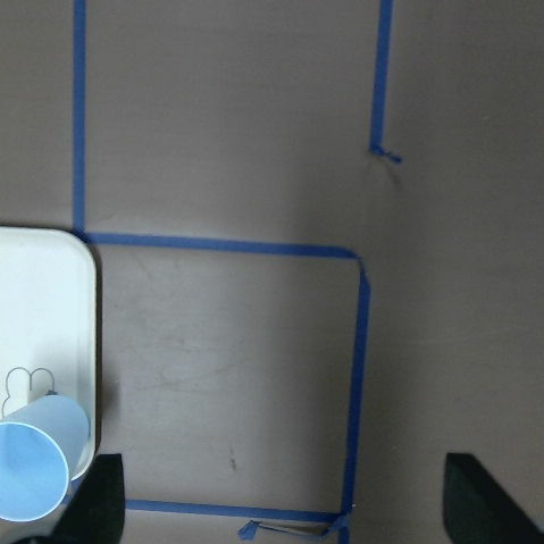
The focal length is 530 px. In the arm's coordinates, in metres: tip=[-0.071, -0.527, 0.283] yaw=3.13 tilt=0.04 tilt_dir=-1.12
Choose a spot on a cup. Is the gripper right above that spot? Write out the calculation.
Cup: pixel (19, 466)
Going straight down, the gripper lands at: (271, 314)
Error right in the image: about -0.208 m
Error up in the image: about -0.117 m
Image right, in the arm's axes = (cos(yaw), sin(yaw)) = (cos(3.13), sin(3.13)) = (-1.000, 0.012)
Image up, in the arm's axes = (-sin(yaw), cos(yaw)) = (-0.012, -1.000)
Move = error right * image right + error up * image up = -0.208 * (-1.000, 0.012) + (-0.117) * (-0.012, -1.000) = (0.209, 0.115) m
Goal = tip + move = (-0.071, -0.527) + (0.209, 0.115) = (0.138, -0.412) m
Length of the move = sqrt(0.209^2 + 0.115^2) = 0.239 m
Lined up (within 0.02 m)? 0.239 >= 0.02, so no
